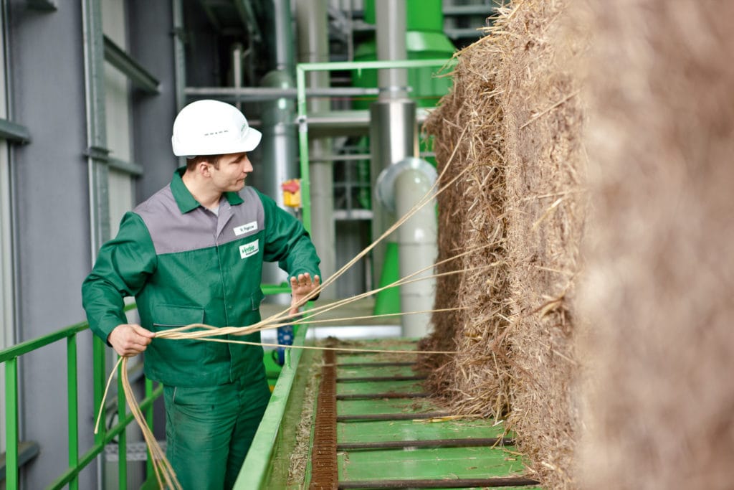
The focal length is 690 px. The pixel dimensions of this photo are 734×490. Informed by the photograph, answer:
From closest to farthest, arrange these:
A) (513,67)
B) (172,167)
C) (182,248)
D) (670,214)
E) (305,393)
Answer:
(670,214) < (513,67) < (182,248) < (305,393) < (172,167)

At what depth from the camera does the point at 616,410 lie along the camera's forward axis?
1.47m

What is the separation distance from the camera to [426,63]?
5.91 meters

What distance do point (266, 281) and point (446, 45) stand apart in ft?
14.4

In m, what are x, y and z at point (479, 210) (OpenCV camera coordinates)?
(0.54, -0.17, 3.29)

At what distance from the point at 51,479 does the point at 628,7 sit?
5.44 metres

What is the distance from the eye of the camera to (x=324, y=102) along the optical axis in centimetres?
1011

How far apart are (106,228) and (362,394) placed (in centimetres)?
323

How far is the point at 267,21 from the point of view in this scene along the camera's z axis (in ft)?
33.3

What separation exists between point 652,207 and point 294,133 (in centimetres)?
853

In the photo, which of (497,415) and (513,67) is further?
(497,415)

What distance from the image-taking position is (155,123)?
8.73 metres

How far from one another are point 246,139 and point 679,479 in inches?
94.6

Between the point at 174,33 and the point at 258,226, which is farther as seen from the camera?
the point at 174,33

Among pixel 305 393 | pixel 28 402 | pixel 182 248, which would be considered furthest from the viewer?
pixel 28 402

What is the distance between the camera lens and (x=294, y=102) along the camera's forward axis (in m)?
9.67

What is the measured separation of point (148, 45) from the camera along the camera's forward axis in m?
8.80

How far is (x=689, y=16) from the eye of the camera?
1329 millimetres

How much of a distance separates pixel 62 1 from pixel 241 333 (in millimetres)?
4049

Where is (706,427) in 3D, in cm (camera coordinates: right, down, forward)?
(65, 35, 132)

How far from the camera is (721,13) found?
4.27ft

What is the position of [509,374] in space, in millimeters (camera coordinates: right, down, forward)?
(658, 597, 3174)

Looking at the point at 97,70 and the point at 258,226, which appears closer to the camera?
the point at 258,226
